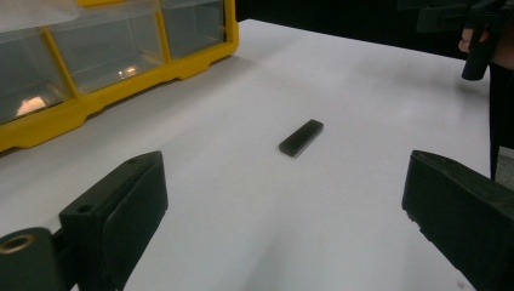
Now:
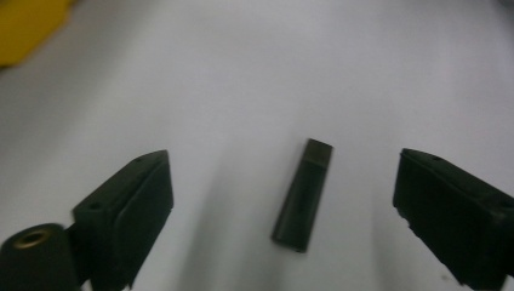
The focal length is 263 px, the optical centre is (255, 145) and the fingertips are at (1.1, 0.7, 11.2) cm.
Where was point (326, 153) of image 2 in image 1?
[319, 125]
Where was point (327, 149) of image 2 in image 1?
[320, 124]
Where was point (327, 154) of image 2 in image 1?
[319, 126]
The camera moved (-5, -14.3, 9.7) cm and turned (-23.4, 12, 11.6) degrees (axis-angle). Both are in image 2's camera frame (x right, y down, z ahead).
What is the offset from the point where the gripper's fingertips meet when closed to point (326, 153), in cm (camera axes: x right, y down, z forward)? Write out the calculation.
In image 1: (319, 125)
Lens distortion: small
Corrected for the turn = (319, 125) rotated by (23.4, -12, -11.6) degrees = (249, 1)
Parallax in y = 1 − 153 = -152 px
Pixels from centre = 1 − 145 = -144 px
Depth = (focal length × move down − pixels from centre × move ahead) / parallax = (263 × (-14.3) − (-144) × 9.7) / (-152) = (-3760.9 − (-1396.8)) / (-152) = -2364.1 / (-152) = 15.6 cm
Right of the camera = (x − centre x) × depth / focal length = (326 − 255) × 15.6 / 263 = 4.2 cm
Down from the camera = (y − centre y) × depth / focal length = (153 − 145) × 15.6 / 263 = 0.5 cm
Offset = (right, down, depth) − fingertips = (4.2, 0.5, 15.6) − (1.1, 0.7, 11.2) = (3.1, -0.2, 4.4) cm
Would the fingertips close on that exact spot? no
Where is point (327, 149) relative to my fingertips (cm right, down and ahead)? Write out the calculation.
In image 1: (320, 124)
Lens distortion: small
Corrected for the turn = (320, 124) rotated by (23.4, -12, -11.6) degrees = (250, -1)
Parallax in y = -1 − 149 = -150 px
Pixels from centre = -1 − 145 = -146 px
Depth = (focal length × move down − pixels from centre × move ahead) / parallax = (263 × (-14.3) − (-146) × 9.7) / (-150) = (-3760.9 − (-1416.2)) / (-150) = -2344.7 / (-150) = 15.6 cm
Right of the camera = (x − centre x) × depth / focal length = (327 − 255) × 15.6 / 263 = 4.3 cm
Down from the camera = (y − centre y) × depth / focal length = (149 − 145) × 15.6 / 263 = 0.2 cm
Offset = (right, down, depth) − fingertips = (4.3, 0.2, 15.6) − (1.1, 0.7, 11.2) = (3.2, -0.5, 4.4) cm
Would the fingertips close on that exact spot? no
